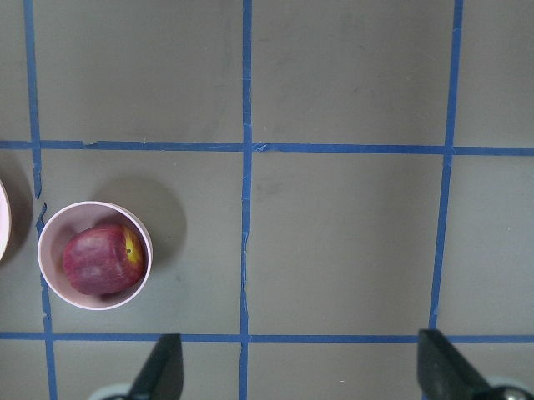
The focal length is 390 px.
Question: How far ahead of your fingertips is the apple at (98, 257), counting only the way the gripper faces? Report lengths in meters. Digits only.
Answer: 0.226

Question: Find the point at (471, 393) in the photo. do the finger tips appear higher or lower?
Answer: higher

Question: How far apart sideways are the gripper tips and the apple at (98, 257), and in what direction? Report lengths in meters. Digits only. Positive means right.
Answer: -0.186

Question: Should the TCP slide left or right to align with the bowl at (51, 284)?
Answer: left

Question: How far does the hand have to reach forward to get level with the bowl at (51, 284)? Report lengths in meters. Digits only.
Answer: 0.243

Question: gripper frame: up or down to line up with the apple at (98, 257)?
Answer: down

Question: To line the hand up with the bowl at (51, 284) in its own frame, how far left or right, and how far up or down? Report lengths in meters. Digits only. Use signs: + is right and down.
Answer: -0.245, 0.057

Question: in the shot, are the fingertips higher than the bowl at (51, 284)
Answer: no

